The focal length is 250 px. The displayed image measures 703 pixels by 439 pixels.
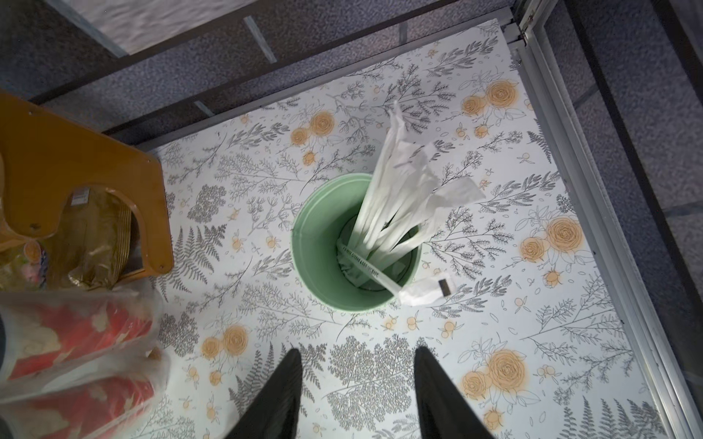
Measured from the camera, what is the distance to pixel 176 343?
37.6cm

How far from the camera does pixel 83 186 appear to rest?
30.4 cm

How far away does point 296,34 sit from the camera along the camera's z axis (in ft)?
1.158

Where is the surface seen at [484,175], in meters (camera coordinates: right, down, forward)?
(0.177, -0.059, 0.336)

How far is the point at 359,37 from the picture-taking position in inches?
14.96

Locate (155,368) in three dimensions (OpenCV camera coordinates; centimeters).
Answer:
(-29.5, 20.3, 36.2)

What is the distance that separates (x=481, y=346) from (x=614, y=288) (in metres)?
0.170

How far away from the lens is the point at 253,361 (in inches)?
13.86

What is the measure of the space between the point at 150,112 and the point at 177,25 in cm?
17.2

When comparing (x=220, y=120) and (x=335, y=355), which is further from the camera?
(x=220, y=120)

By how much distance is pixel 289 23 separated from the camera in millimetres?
338

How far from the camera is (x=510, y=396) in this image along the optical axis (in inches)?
11.55

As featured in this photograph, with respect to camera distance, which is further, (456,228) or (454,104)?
(454,104)

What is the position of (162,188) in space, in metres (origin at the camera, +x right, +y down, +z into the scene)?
(-0.325, -0.053, 0.416)

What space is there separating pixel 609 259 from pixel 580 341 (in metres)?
0.103

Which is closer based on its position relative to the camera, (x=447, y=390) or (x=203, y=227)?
(x=447, y=390)

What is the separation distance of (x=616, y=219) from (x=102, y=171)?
692 mm

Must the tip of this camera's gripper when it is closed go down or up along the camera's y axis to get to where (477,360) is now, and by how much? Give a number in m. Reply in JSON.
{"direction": "down", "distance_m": 0.110}

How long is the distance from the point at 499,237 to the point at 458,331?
0.410ft

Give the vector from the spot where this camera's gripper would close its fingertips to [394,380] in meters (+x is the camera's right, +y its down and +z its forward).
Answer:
(0.050, 0.141, 0.222)

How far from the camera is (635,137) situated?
0.963ft

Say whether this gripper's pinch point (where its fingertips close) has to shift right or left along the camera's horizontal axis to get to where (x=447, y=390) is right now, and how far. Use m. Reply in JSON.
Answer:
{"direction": "right", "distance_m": 0.026}

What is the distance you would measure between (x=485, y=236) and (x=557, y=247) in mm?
85

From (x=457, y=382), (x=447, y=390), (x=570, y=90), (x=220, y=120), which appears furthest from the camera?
(x=220, y=120)

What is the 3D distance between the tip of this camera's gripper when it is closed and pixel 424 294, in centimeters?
7.8

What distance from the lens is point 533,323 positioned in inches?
11.83

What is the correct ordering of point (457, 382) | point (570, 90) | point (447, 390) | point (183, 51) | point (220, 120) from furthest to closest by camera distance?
point (220, 120)
point (570, 90)
point (183, 51)
point (457, 382)
point (447, 390)
